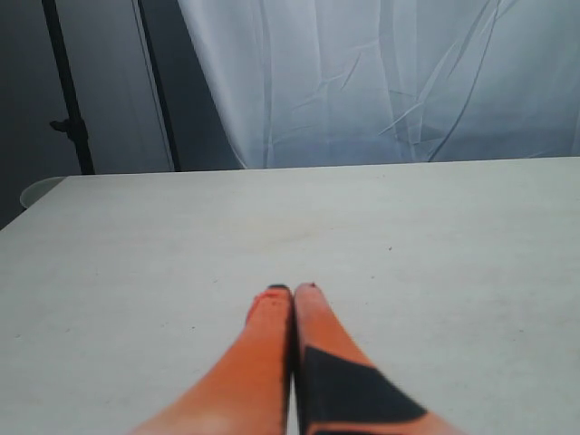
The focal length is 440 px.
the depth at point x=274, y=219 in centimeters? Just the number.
56.8

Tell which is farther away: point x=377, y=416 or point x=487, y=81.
point x=487, y=81

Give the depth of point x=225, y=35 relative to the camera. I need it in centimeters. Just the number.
71.2

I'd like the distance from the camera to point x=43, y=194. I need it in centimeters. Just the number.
70.5

